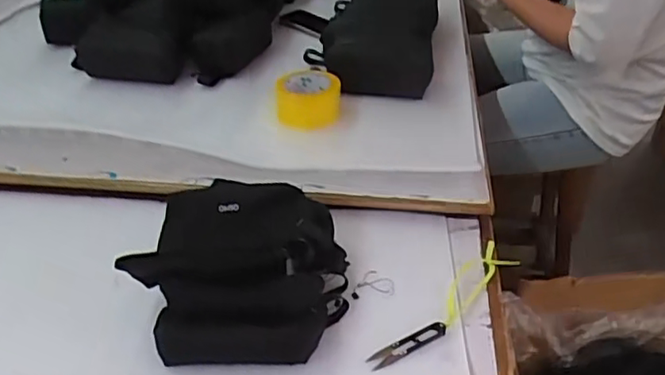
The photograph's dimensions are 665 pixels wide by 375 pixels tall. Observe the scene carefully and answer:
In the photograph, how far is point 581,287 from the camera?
1.047 metres

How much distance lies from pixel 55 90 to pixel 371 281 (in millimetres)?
674

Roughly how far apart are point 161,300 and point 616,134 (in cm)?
101.4

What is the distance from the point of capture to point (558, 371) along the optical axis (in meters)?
1.132

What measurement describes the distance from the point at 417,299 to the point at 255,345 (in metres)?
0.218

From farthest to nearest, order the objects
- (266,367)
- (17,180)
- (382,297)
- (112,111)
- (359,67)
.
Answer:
(359,67), (112,111), (17,180), (382,297), (266,367)

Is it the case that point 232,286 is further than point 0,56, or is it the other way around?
point 0,56

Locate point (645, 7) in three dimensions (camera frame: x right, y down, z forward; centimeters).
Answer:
(55.7, -32.0, 109.2)

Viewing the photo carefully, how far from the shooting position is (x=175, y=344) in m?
0.680

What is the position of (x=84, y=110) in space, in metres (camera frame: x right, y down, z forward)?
(-0.423, -0.131, 1.049)

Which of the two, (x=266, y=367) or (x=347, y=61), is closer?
(x=266, y=367)

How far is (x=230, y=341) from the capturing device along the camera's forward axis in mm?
682

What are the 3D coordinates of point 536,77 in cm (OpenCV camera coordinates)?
(44.9, -24.1, 134.8)

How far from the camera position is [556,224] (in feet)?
6.153

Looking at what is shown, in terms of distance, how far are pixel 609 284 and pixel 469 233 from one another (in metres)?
0.340

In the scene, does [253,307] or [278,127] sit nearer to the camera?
[253,307]

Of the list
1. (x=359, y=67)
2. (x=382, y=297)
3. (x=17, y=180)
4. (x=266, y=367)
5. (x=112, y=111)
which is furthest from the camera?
(x=359, y=67)

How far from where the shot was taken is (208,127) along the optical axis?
0.934 m

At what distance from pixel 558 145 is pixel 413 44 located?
1.208 ft

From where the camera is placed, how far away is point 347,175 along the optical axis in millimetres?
882

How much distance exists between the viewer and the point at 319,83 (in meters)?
1.070

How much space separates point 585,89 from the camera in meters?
1.205

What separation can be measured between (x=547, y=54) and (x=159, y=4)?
79.6 cm
